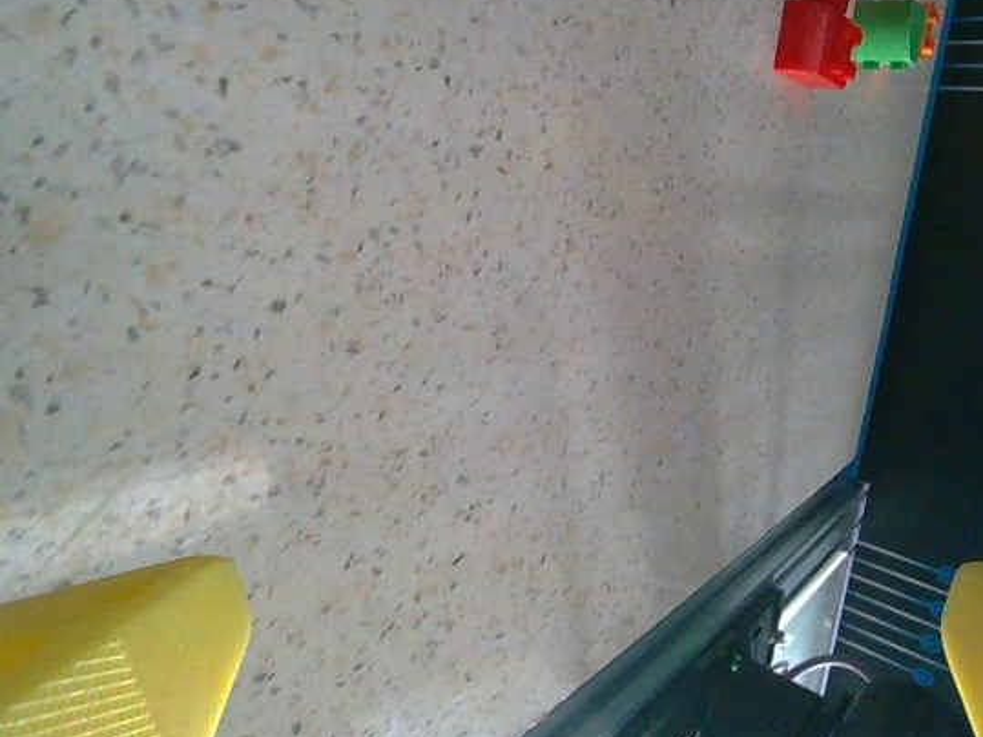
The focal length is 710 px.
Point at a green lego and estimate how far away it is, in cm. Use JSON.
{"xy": [894, 26], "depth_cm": 38.3}
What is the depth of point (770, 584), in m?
0.508
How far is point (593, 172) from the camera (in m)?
0.244
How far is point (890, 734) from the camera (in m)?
0.366
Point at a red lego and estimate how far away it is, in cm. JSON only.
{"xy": [821, 37], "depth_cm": 33.0}
